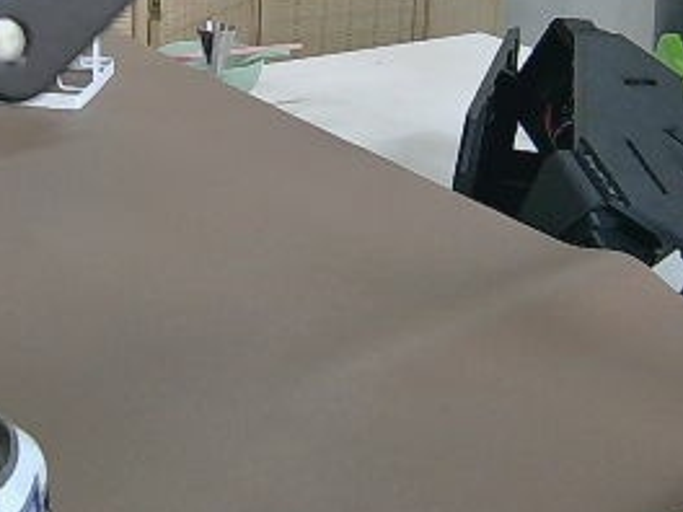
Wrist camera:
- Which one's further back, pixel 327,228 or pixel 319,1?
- pixel 319,1
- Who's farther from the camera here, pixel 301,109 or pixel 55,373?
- pixel 301,109
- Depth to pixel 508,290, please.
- 79.1 cm
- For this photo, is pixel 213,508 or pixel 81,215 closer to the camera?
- pixel 213,508
